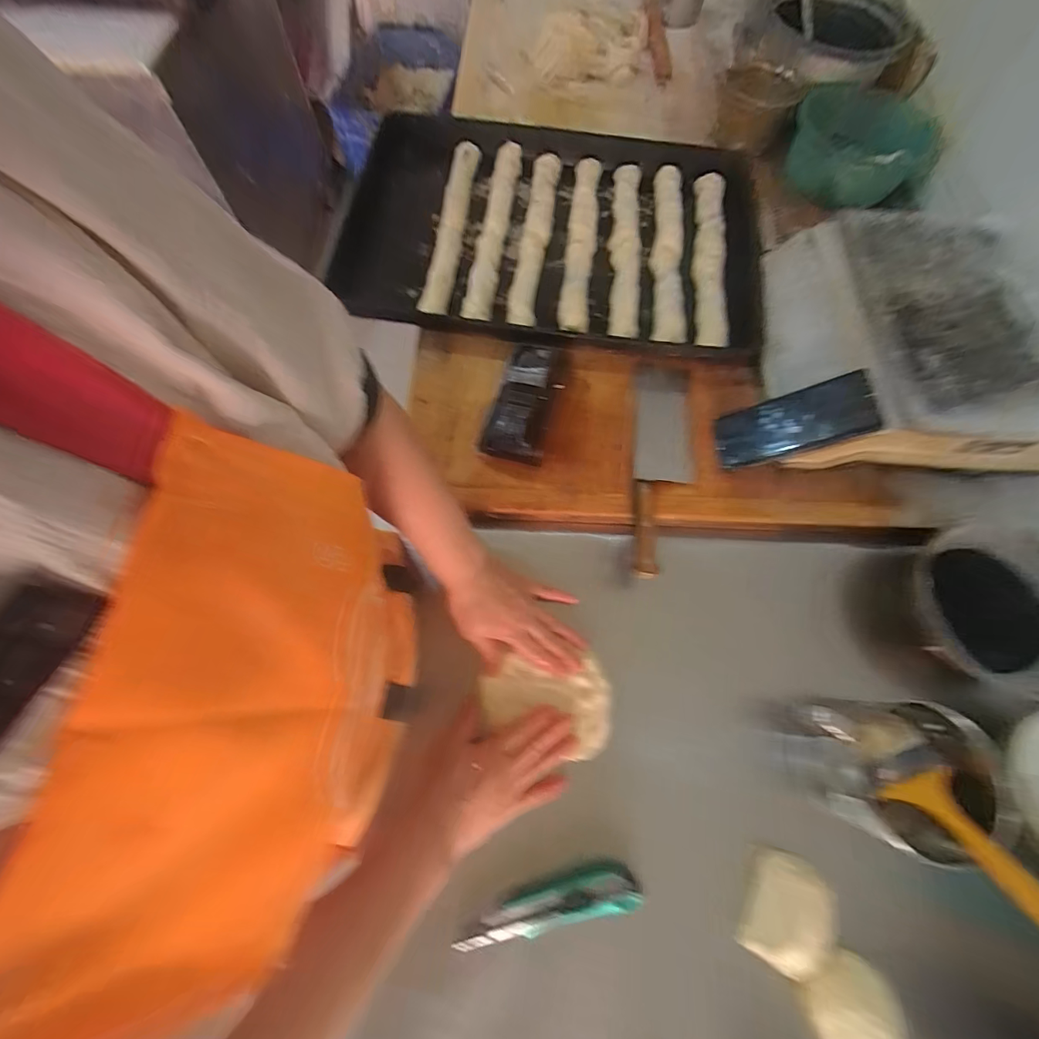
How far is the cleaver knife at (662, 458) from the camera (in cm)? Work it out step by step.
Edge pixels: (655, 364), (652, 578)
True size parallel to the image plane ≈ 26.2 cm
Apparent size = √((655 − 652)² + (578 − 364)²) = 214 px
Focal length ≈ 440 px
Depth = focal length × true size ÷ apparent size = 440 × 26.2 ÷ 214 = 53.9 cm
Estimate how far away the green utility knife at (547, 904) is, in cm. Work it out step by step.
Edge pixels: (452, 943), (643, 892)
True size parallel to the image plane ≈ 19.0 cm
Apparent size = √((643 − 452)² + (943 − 892)²) = 198 px
Depth = focal length × true size ÷ apparent size = 440 × 19.0 ÷ 198 = 42.2 cm
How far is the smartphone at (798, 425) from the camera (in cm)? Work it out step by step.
Edge pixels: (715, 447), (876, 398)
True size parallel to the image plane ≈ 19.8 cm
Apparent size = √((876 − 715)² + (447 − 398)²) = 168 px
Depth = focal length × true size ÷ apparent size = 440 × 19.8 ÷ 168 = 51.9 cm
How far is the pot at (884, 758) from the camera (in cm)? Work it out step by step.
Edge pixels: (774, 705), (1013, 845)
True size parallel to the image plane ≈ 27.8 cm
Apparent size = √((1013 − 774)² + (845 − 705)²) = 277 px
Depth = focal length × true size ÷ apparent size = 440 × 27.8 ÷ 277 = 44.2 cm
